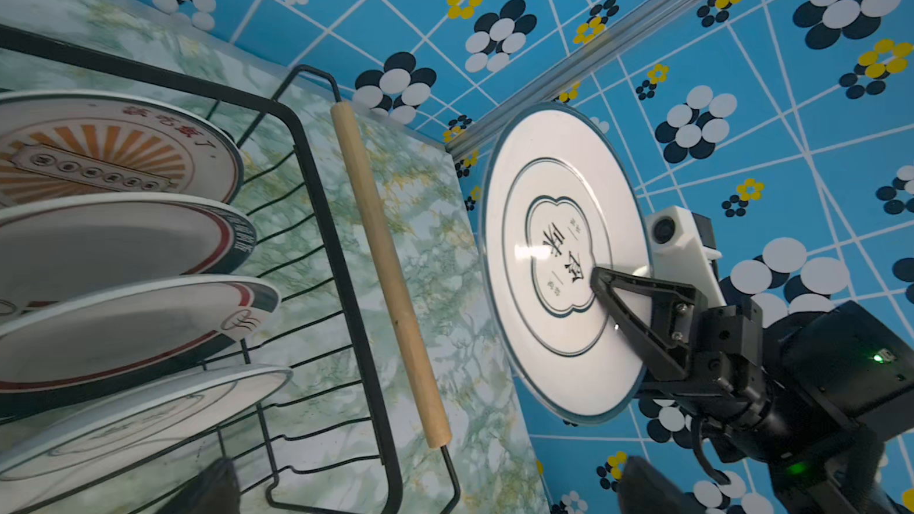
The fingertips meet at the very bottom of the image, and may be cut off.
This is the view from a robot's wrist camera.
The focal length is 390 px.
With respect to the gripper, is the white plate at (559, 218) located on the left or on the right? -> right
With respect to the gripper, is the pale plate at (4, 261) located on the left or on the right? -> left
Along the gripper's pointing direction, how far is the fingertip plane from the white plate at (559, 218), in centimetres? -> 16.9
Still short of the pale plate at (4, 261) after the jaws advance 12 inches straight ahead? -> no
